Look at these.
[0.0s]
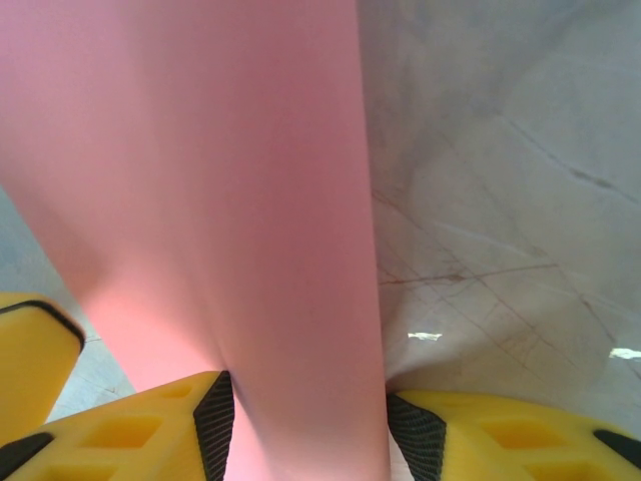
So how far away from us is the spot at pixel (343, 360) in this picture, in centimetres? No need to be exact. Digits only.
8
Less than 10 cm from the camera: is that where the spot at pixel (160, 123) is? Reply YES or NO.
YES
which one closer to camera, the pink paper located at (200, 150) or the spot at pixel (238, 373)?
pink paper located at (200, 150)
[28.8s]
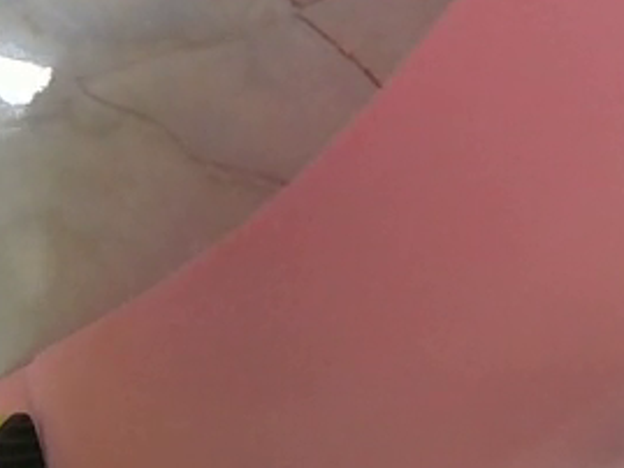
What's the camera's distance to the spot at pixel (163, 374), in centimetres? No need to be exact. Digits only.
9
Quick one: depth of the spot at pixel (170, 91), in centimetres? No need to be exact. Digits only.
8
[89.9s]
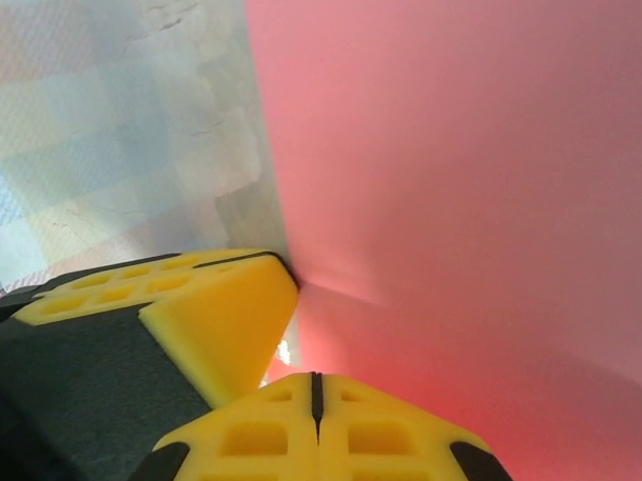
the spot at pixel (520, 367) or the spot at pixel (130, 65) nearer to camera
spot at pixel (520, 367)
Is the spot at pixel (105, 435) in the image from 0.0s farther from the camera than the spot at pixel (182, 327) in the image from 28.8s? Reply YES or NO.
NO
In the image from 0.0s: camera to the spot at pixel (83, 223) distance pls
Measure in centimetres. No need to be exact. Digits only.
8
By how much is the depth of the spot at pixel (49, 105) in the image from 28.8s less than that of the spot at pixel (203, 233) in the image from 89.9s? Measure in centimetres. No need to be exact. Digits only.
5
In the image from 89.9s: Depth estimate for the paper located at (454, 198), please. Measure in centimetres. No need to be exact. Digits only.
7
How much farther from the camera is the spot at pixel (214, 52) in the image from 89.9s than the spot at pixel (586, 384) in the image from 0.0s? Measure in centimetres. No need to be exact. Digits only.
3
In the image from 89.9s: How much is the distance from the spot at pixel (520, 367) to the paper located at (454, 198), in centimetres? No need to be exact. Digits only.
4
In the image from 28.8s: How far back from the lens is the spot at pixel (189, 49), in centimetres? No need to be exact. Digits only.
8
